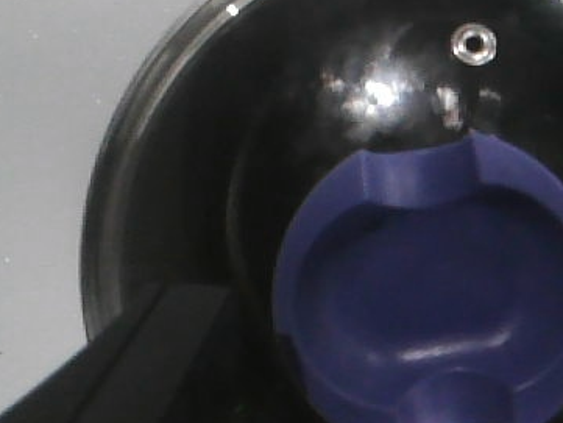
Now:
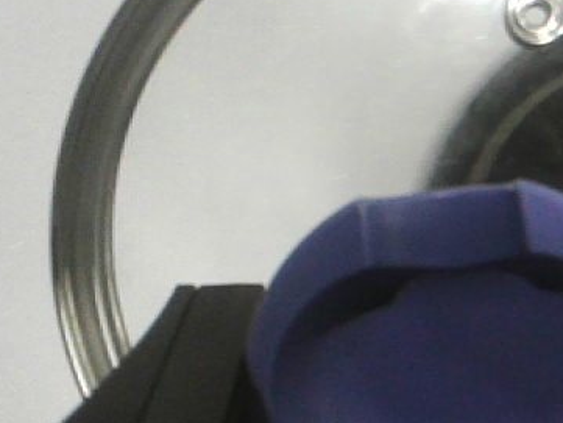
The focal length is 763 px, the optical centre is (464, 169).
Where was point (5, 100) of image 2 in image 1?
out of view
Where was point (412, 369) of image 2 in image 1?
moved
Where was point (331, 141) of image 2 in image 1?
[91, 154]
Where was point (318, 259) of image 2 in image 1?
on the gripper
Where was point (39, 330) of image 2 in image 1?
out of view
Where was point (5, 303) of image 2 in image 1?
out of view
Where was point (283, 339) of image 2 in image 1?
on the gripper
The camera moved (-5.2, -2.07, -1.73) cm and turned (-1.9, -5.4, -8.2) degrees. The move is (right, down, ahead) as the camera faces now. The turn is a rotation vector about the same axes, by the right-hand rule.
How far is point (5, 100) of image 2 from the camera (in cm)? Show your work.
Match in image 1: out of view, so can't triangulate
Depth ~ 31.1 cm
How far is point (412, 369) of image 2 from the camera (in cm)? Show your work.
Match in image 1: it moved, so can't triangulate
Depth ~ 9.1 cm
